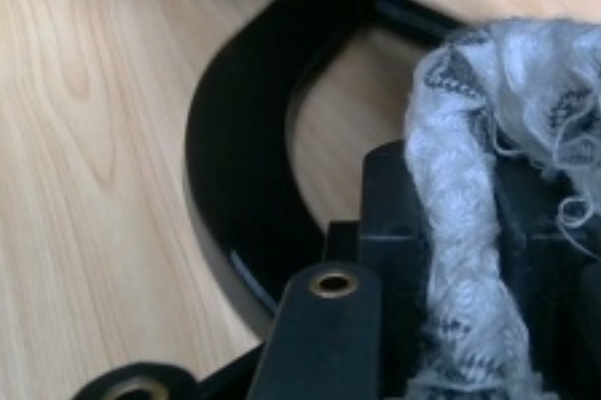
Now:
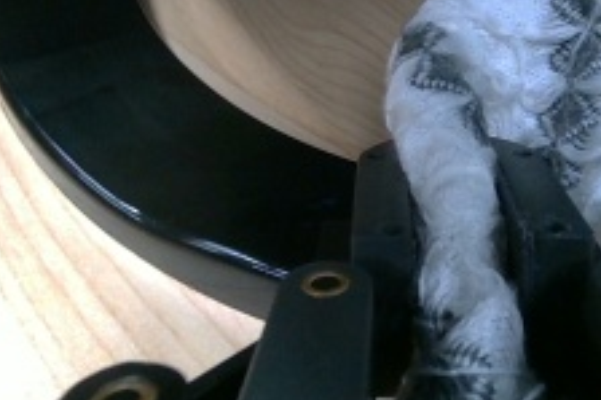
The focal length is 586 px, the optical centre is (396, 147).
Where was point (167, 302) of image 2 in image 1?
hidden
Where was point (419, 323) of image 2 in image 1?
moved
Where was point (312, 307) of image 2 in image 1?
on the gripper
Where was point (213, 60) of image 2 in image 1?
hidden
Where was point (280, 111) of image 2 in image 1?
hidden
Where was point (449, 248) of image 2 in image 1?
moved
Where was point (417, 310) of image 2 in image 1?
moved
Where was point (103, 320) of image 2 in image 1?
hidden
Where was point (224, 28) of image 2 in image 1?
hidden
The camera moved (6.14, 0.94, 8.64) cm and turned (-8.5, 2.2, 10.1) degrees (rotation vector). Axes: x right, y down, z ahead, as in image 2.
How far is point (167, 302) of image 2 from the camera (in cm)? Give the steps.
Match in image 1: hidden, so can't triangulate
Depth ≈ 12.1 cm
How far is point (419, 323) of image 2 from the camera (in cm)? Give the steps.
Match in image 1: it moved, so can't triangulate
Depth ≈ 7.7 cm
